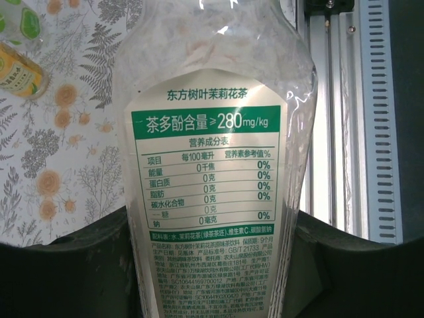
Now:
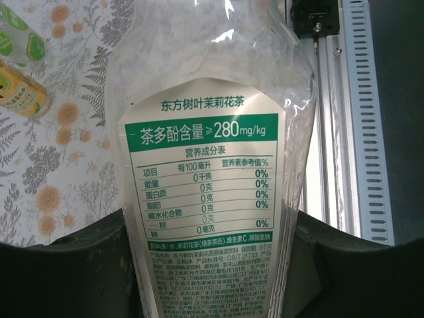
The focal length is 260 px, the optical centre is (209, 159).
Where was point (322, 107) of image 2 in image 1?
[332, 90]
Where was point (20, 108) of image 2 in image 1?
[16, 89]
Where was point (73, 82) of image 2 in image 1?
[70, 62]
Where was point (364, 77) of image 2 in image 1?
[378, 59]
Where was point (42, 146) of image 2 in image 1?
[41, 128]
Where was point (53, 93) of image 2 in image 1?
[51, 73]
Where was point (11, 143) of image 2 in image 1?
[9, 125]
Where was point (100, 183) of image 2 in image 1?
[100, 168]
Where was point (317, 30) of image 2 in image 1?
[330, 6]
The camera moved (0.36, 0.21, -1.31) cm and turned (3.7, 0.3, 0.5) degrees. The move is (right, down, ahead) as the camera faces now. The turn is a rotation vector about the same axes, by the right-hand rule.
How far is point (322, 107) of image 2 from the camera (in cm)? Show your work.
In image 1: (332, 90)
Lens distortion: small
Without the rotation = (332, 90) rotated by (-3.7, -0.3, -0.5) degrees = (328, 107)
Parallax in x = 328 - 322 = 6 px, too small to triangulate
Depth by eye ≈ 39.2 cm
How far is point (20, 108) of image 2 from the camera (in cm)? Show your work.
In image 1: (16, 89)
Lens distortion: small
Without the rotation = (16, 89) rotated by (-3.7, -0.3, -0.5) degrees = (16, 108)
Parallax in x = 16 - 20 = -4 px, too small to triangulate
Depth by eye ≈ 41.5 cm
